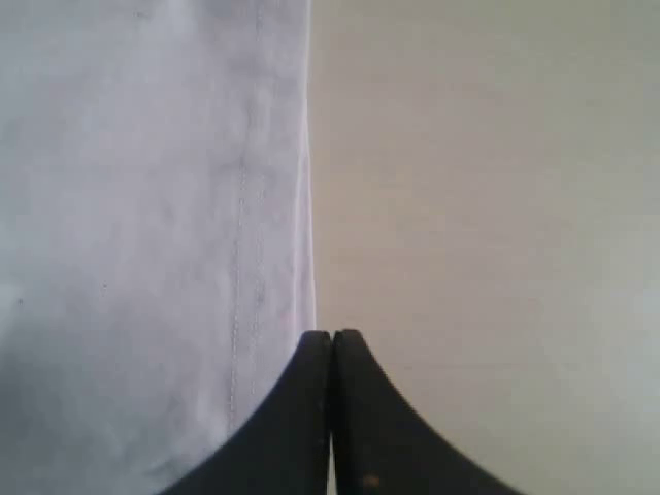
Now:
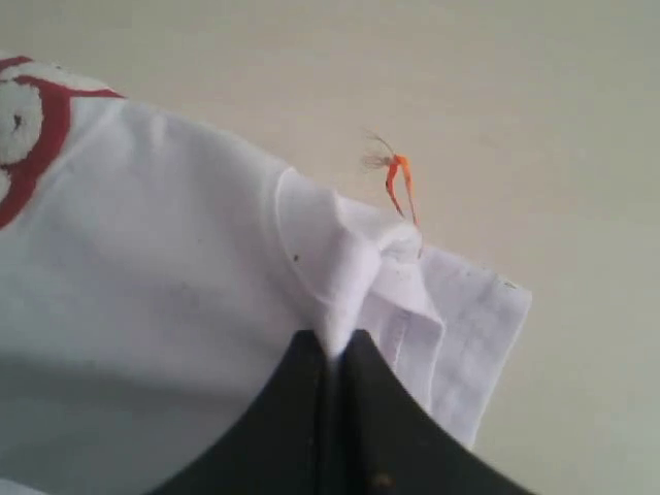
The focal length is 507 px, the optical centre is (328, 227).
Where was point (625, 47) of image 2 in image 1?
out of view
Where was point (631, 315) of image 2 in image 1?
[645, 159]
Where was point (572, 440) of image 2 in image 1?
[588, 319]
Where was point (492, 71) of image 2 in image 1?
out of view
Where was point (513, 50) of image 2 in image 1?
out of view
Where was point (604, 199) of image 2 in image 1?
[604, 18]
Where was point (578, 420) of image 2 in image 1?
[592, 293]
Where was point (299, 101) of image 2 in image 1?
out of view
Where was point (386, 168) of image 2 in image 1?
out of view
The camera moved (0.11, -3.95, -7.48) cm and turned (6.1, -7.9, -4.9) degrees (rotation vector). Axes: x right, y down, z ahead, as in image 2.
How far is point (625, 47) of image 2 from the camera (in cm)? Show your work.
Same point in image 1: out of view, so can't triangulate
Depth ~ 31.1 cm
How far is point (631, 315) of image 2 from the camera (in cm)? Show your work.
Same point in image 1: (645, 159)
Lens distortion: small
Without the rotation = (645, 159) rotated by (-6.1, 7.9, 4.9) degrees = (753, 242)
Shift in x = 753 - 631 = 122 px
Pixels from centre = 753 - 328 = 425 px
Depth = (focal length * move right - pixels from centre * move ahead) / shift = (507 * 0.11 - 425 * (-7.48)) / 122 = (55.77 - (-3179)) / 122 = 3234.77 / 122 = 26.5 cm
